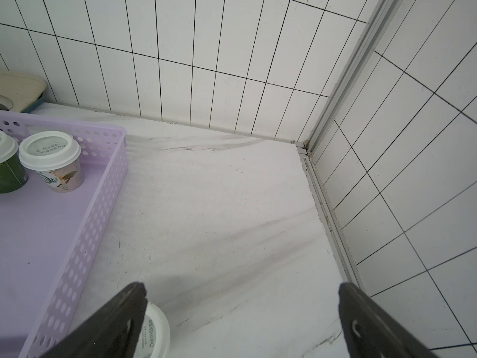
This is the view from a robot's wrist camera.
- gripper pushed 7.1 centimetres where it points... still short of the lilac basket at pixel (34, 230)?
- yep
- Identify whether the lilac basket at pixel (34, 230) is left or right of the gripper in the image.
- left
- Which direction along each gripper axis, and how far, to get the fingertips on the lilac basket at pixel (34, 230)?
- left: 31.2 centimetres / down: 11.0 centimetres / forward: 17.0 centimetres
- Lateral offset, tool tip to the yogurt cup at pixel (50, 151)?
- left: 30.0 centimetres
